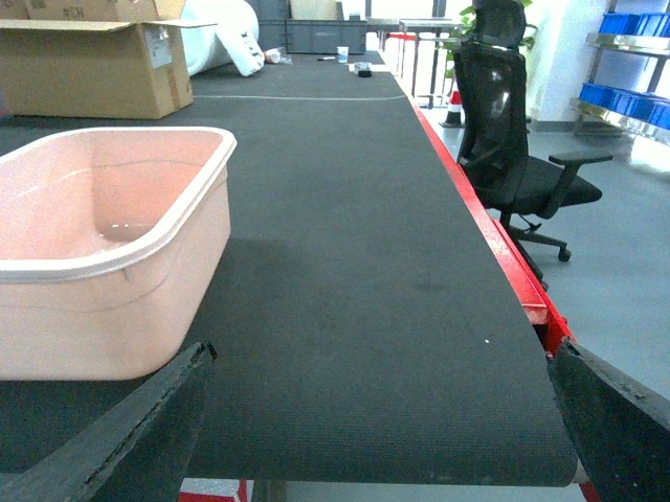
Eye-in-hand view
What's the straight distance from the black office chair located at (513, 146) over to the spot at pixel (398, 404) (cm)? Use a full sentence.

In the real scene, the black office chair located at (513, 146) and the spot at pixel (398, 404) are separated by 147.3 cm, point to point.

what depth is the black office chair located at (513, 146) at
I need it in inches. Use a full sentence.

The black office chair located at (513, 146) has a depth from the camera of 62.3 in.

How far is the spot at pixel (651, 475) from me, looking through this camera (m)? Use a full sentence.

Relative to the camera, the spot at pixel (651, 475) sits at a depth of 0.070 m.

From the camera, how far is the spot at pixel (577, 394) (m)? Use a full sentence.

Looking through the camera, the spot at pixel (577, 394) is about 0.088 m away.

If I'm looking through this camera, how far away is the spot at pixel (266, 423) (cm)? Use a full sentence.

The camera sees the spot at pixel (266, 423) at a depth of 34.6 cm.

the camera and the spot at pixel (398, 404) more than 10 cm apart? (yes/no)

Yes.

